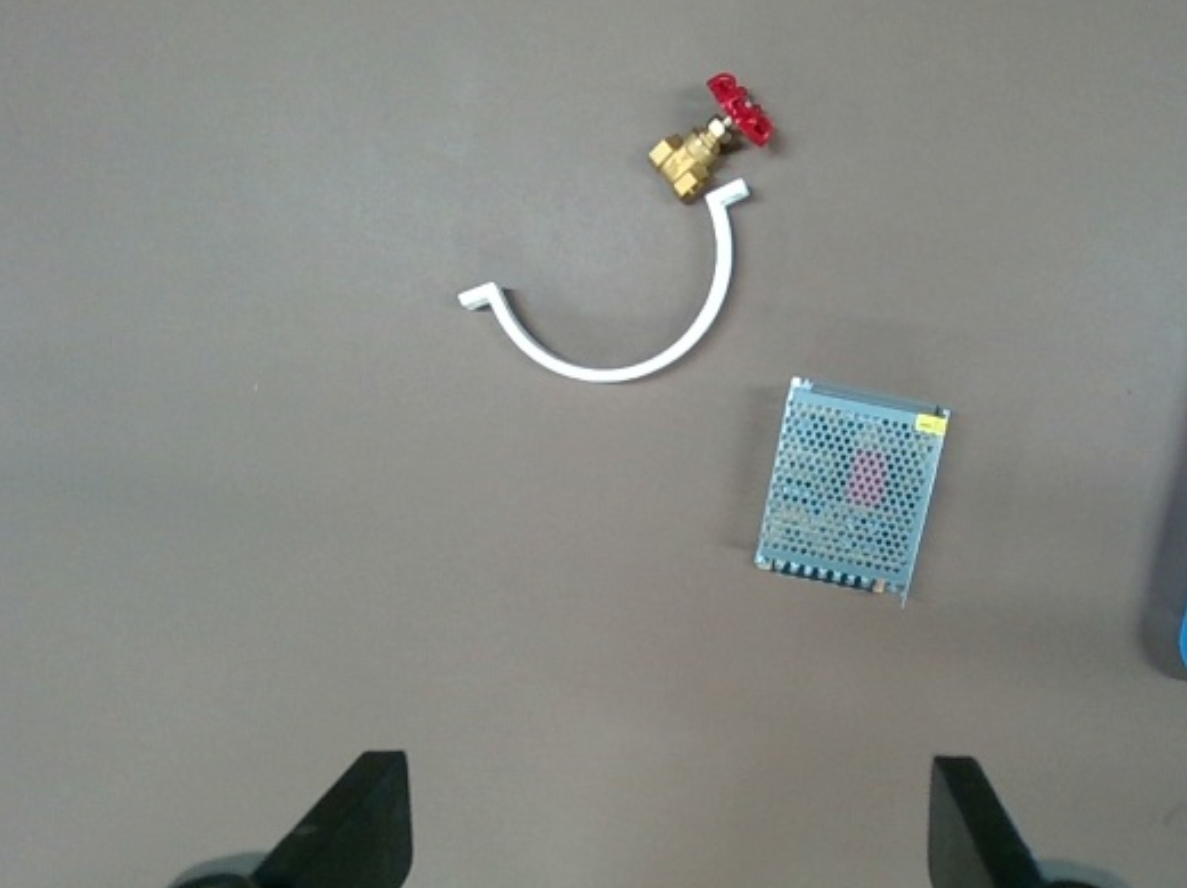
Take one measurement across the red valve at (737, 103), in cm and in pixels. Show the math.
True span ≈ 4.9 cm
Opposite edges: (714, 76), (769, 140)
Apparent span = √((769 − 714)² + (140 − 76)²) = 84 px
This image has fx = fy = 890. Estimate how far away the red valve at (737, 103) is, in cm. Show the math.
Distance = focal length × true span / apparent span = 890 × 4.9 / 84 = 51.9 cm
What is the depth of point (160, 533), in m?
0.631
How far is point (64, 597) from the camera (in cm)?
64.3
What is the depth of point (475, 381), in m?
0.600
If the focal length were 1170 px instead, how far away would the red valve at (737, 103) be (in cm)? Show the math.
Distance = focal length × true span / apparent span = 1170 × 4.9 / 84 = 68.2 cm
